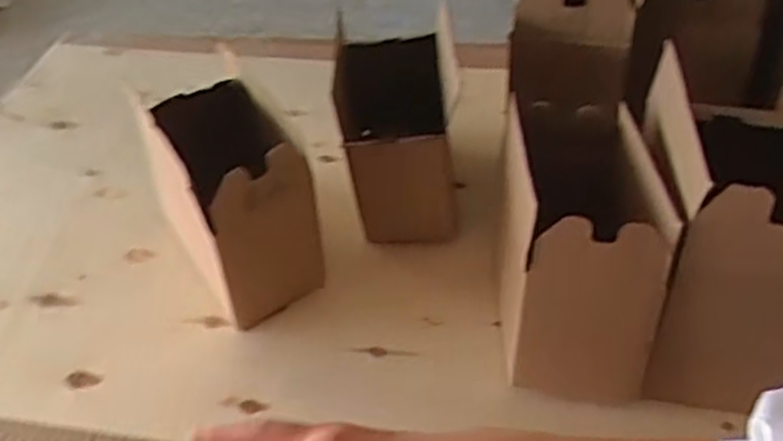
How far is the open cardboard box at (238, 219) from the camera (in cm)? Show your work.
Edges: (205, 87), (273, 314)
Real size ≈ 22.8 cm
Size in the image = √((273 − 205)² + (314 − 87)²) = 237 px
Focal length ≈ 800 px
Depth = focal length × real size / size in the image = 800 × 22.8 / 237 = 77.0 cm
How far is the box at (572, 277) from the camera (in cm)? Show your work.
Edges: (621, 110), (606, 402)
Real size ≈ 25.4 cm
Size in the image = √((621 − 606)² + (402 − 110)²) = 292 px
Depth = focal length × real size / size in the image = 800 × 25.4 / 292 = 69.6 cm
